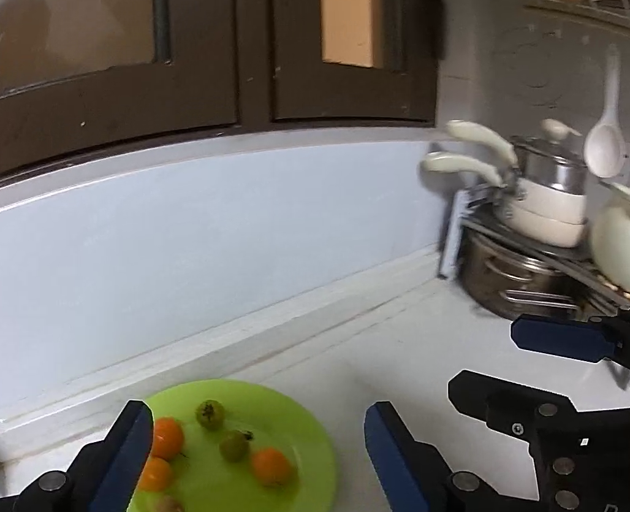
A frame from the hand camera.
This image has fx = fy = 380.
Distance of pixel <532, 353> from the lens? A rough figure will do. roughly 0.49 m
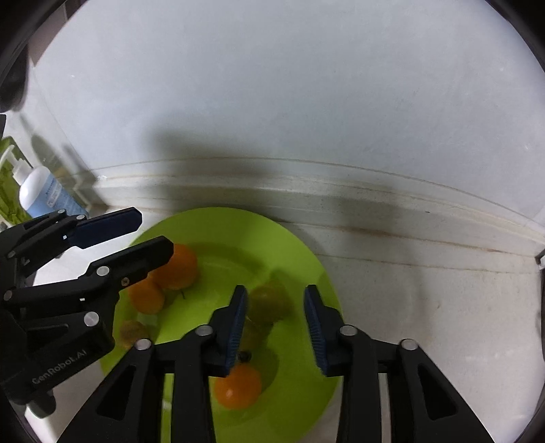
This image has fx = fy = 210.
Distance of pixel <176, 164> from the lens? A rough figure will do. roughly 0.17 m
